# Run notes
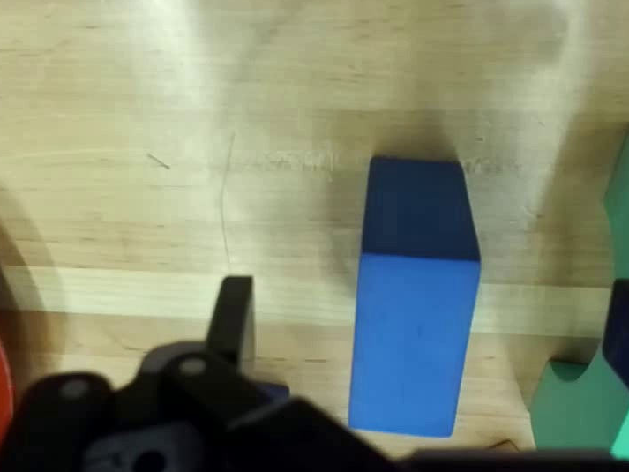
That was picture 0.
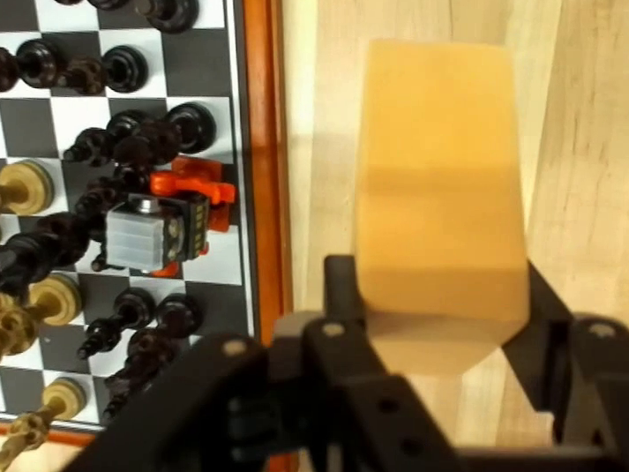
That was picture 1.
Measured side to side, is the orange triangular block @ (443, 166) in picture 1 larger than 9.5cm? no
